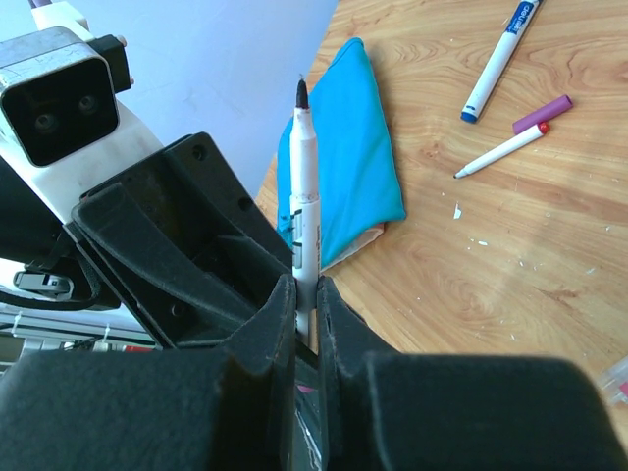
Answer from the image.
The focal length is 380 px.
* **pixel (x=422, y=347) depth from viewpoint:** 33.8 centimeters
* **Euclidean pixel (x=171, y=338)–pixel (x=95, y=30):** 66.0 centimeters
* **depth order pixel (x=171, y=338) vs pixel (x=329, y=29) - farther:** pixel (x=329, y=29)
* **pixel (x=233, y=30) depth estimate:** 70.0 centimeters
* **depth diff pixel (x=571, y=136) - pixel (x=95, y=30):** -34.5 centimeters
